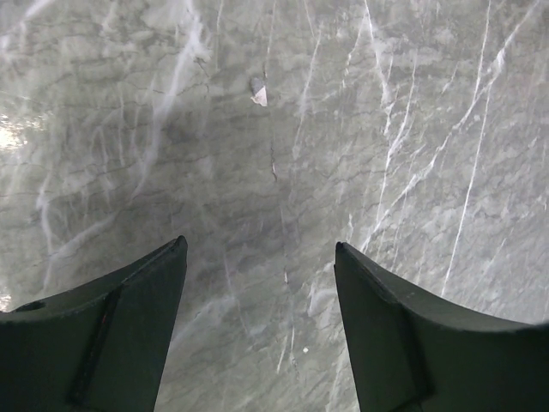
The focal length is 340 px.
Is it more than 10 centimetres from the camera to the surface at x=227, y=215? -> Yes
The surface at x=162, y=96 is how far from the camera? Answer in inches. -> Along the camera's viewing axis, the surface at x=162, y=96 is 6.0 inches out.
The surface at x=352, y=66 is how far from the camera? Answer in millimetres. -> Along the camera's viewing axis, the surface at x=352, y=66 is 204 millimetres out.
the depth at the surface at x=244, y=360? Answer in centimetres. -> Along the camera's viewing axis, the surface at x=244, y=360 is 19.7 centimetres out.
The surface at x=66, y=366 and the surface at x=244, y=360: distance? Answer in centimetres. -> The vector from the surface at x=66, y=366 to the surface at x=244, y=360 has a length of 14.6 centimetres.
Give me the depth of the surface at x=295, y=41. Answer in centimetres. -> Along the camera's viewing axis, the surface at x=295, y=41 is 18.2 centimetres out.
